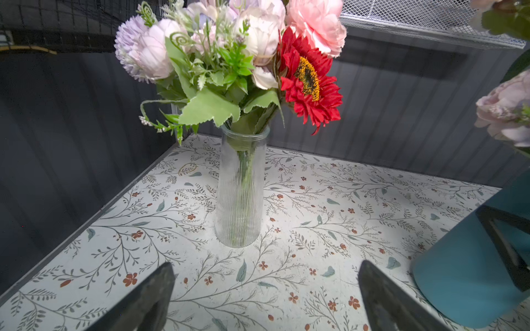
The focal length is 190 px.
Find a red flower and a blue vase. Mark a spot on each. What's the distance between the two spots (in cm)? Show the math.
Red flower: at (312, 88), depth ≈ 19.2 cm
Blue vase: at (462, 278), depth ≈ 25.0 cm
Gap in the image plane ≈ 30.8 cm
Depth gap = 25.0 - 19.2 = 5.8 cm
Straight-line distance = √(gap in the image plane² + depth gap²) = √(30.8² + 5.8²) = 31.3 cm
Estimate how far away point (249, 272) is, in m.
0.297
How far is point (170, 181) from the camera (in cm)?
44.3
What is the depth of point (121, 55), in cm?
18.6
